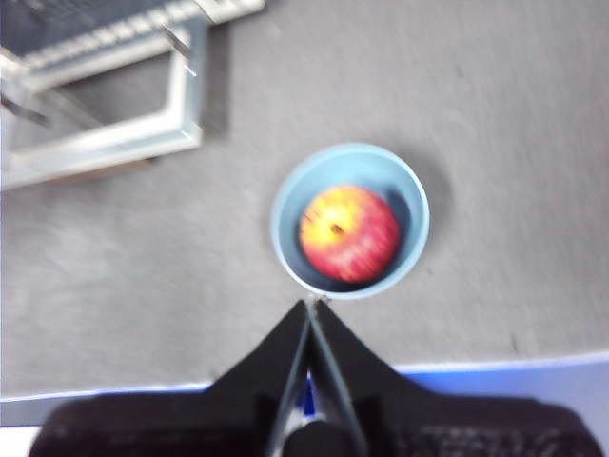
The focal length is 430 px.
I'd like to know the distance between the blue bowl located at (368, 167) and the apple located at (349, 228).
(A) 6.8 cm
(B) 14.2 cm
A

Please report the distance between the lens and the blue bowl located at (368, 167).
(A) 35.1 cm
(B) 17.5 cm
A

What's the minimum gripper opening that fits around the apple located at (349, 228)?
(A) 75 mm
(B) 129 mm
A

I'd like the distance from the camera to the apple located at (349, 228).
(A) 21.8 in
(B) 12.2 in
B

